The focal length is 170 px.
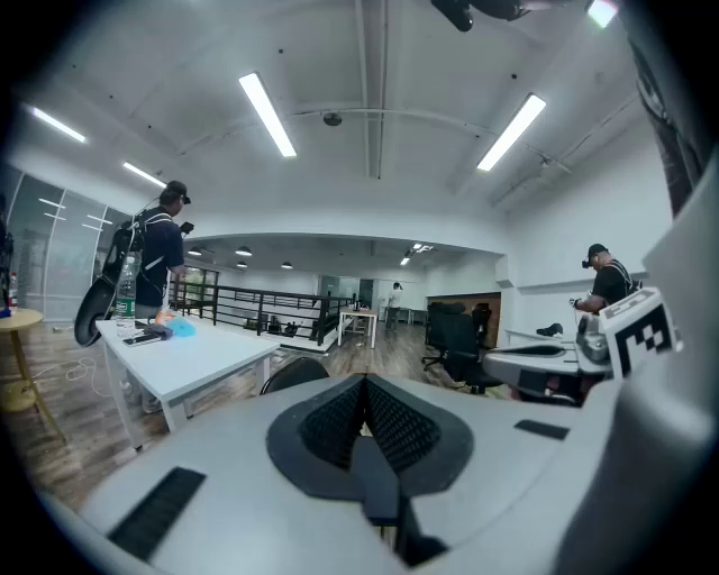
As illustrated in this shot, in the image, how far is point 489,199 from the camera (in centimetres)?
298.5

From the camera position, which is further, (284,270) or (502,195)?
(284,270)

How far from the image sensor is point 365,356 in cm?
297.2

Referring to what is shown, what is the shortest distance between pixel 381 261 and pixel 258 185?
168.64 inches

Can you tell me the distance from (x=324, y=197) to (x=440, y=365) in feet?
12.82

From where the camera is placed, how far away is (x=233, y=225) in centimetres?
328.1

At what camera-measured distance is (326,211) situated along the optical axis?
3174 millimetres

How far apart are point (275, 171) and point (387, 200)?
252.9 cm

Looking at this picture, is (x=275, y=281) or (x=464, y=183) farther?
(x=275, y=281)

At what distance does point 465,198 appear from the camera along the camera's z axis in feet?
10.01

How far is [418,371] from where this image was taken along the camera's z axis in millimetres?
2396

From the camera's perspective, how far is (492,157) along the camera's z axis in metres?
1.51

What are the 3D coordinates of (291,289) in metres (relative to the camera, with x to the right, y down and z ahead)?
(-2.259, 0.001, 5.237)

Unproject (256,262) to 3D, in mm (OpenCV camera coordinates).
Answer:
(-3397, -875, 4959)

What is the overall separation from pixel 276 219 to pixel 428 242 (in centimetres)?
311.8

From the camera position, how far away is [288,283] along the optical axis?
17.035ft

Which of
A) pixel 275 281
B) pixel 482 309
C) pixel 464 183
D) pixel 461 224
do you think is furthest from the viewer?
pixel 275 281

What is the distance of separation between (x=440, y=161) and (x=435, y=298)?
4450 millimetres

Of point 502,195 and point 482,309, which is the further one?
point 482,309

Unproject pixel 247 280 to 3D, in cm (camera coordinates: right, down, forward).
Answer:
(-370.7, -29.3, 492.5)

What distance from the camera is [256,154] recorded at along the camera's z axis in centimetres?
256.6

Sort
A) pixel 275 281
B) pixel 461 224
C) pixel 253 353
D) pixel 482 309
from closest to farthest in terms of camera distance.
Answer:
pixel 253 353 → pixel 461 224 → pixel 482 309 → pixel 275 281

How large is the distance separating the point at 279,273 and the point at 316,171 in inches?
130.44
